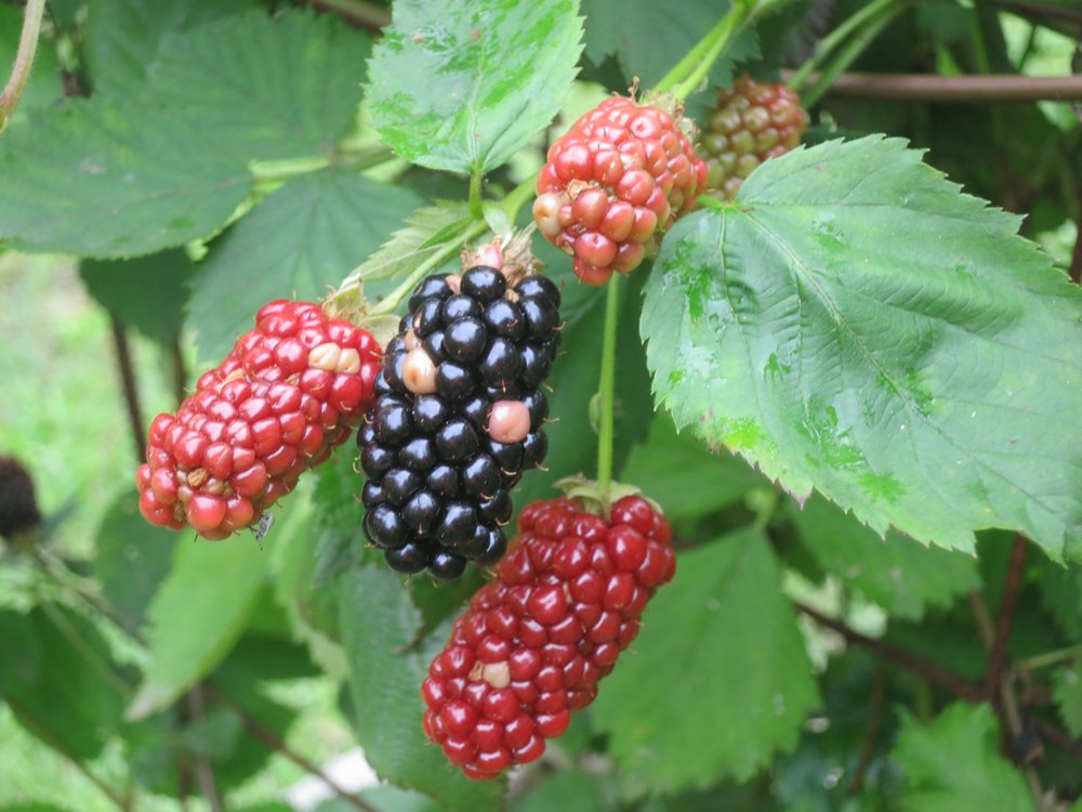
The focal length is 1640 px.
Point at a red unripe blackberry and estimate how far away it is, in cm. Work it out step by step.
Position in the image: (544, 630)
Edge pixels: (449, 758), (642, 498)
Apparent size = √((642 − 449)² + (758 − 498)²) = 324 px
Actual size ≈ 3.1 cm
Depth = focal length × actual size / apparent size = 1640 × 3.1 / 324 = 15.7 cm
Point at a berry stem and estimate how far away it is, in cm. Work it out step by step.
Position in the image: (608, 387)
Edge pixels: (602, 493), (612, 278)
Apparent size = √((612 − 602)² + (493 − 278)²) = 215 px
Actual size ≈ 2.1 cm
Depth = focal length × actual size / apparent size = 1640 × 2.1 / 215 = 16.0 cm
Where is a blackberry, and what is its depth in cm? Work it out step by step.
Position in the image: (458, 416)
Edge pixels: (412, 572), (503, 260)
Apparent size = √((503 − 412)² + (572 − 260)²) = 325 px
Actual size ≈ 2.9 cm
Depth = focal length × actual size / apparent size = 1640 × 2.9 / 325 = 14.6 cm
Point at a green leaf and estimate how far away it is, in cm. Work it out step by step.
Position in the image: (711, 672)
Edge pixels: (659, 791), (765, 538)
Apparent size = √((765 − 659)² + (791 − 538)²) = 274 px
Actual size ≈ 4.3 cm
Depth = focal length × actual size / apparent size = 1640 × 4.3 / 274 = 25.7 cm
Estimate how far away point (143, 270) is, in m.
0.241
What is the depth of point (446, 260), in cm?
15.5
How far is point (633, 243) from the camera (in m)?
0.148
